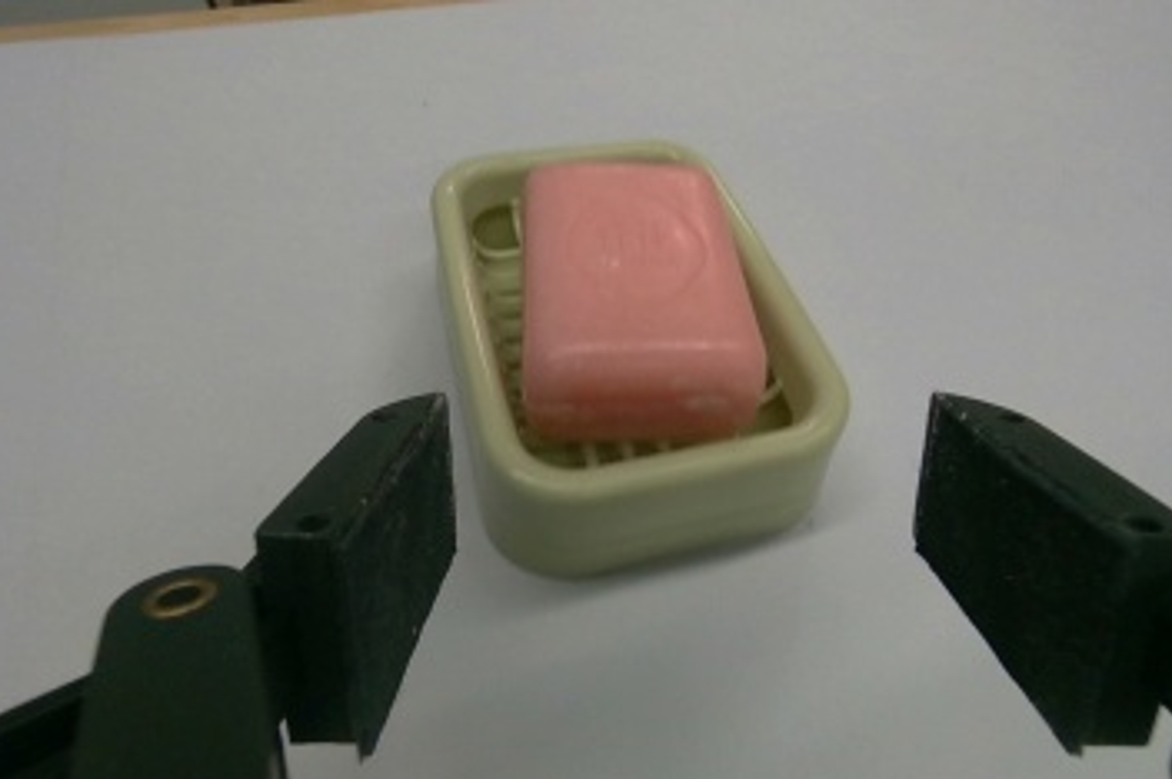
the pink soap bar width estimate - 0.051 meters
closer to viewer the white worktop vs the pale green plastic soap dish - the pale green plastic soap dish
